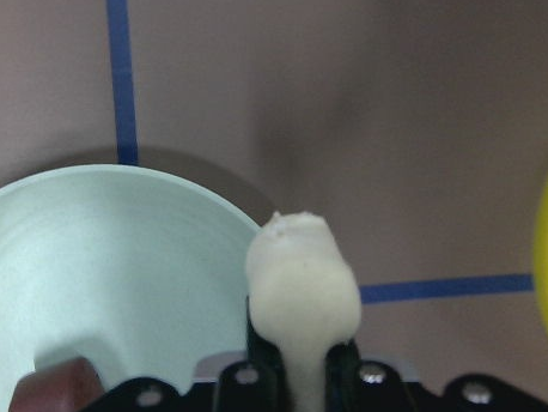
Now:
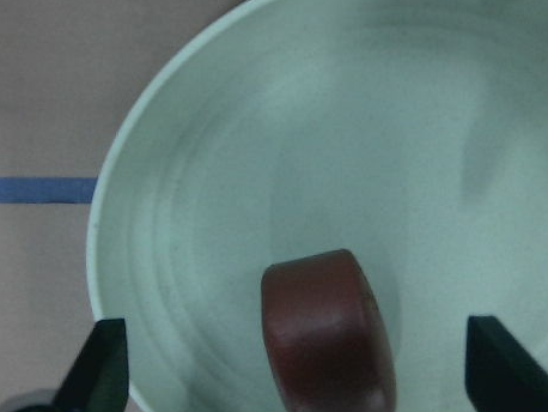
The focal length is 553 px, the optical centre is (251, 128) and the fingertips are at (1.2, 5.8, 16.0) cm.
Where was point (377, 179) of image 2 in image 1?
[101, 303]
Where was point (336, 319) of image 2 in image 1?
[63, 403]
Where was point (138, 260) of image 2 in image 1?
out of view
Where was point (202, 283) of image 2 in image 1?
out of view
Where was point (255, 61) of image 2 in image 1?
[6, 231]
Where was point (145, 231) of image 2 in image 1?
out of view
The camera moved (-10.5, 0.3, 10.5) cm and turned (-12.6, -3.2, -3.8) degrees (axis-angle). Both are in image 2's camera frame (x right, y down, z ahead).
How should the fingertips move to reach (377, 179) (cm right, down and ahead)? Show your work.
Match in image 1: (101, 303)
Lens distortion: small
Without the rotation = (101, 303) rotated by (12.6, 3.2, 3.8) degrees = (132, 166)
Shift in x = 132 - 377 = -245 px
Pixels from centre = 132 - 251 = -119 px
Depth = (focal length × move right - pixels from centre × move ahead) / shift = (553 × (-10.5) - (-119) × 10.5) / (-245) = (-5806.5 - (-1249.5)) / (-245) = -4557 / (-245) = 18.6 cm
Right of the camera = (x - centre x) × depth / focal length = (377 - 251) × 18.6 / 553 = 4.2 cm
Down from the camera = (y - centre y) × depth / focal length = (179 - 128) × 18.6 / 553 = 1.7 cm
Offset = (right, down, depth) - fingertips = (4.2, 1.7, 18.6) - (1.2, 5.8, 16.0) = (3.0, -4.1, 2.6) cm
Would closing now pinch that exact spot? no
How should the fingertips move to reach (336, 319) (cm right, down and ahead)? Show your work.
Match in image 1: (63, 403)
Lens distortion: small
Without the rotation = (63, 403) rotated by (12.6, 3.2, 3.8) degrees = (97, 251)
Shift in x = 97 - 336 = -239 px
Pixels from centre = 97 - 251 = -154 px
Depth = (focal length × move right - pixels from centre × move ahead) / shift = (553 × (-10.5) - (-154) × 10.5) / (-239) = (-5806.5 - (-1617)) / (-239) = -4189.5 / (-239) = 17.5 cm
Right of the camera = (x - centre x) × depth / focal length = (336 - 251) × 17.5 / 553 = 2.7 cm
Down from the camera = (y - centre y) × depth / focal length = (319 - 128) × 17.5 / 553 = 6.0 cm
Offset = (right, down, depth) - fingertips = (2.7, 6.0, 17.5) - (1.2, 5.8, 16.0) = (1.5, 0.2, 1.5) cm
Would closing now pinch that exact spot? maybe
